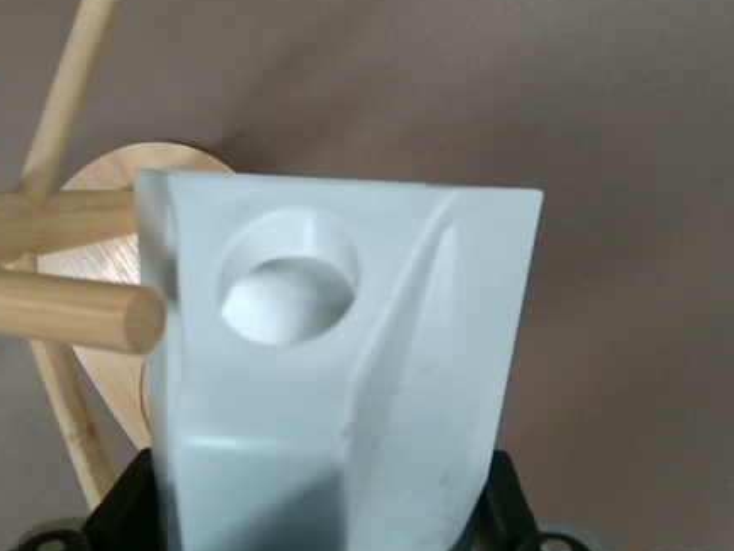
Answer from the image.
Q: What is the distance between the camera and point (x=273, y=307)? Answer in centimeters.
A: 11.4 centimeters
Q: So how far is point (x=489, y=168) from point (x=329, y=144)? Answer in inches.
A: 3.6 inches
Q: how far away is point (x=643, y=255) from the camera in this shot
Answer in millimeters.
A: 384 millimeters
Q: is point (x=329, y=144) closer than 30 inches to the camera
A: yes
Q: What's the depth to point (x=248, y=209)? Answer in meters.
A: 0.112 meters
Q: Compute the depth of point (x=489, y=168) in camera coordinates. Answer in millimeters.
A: 372 millimeters
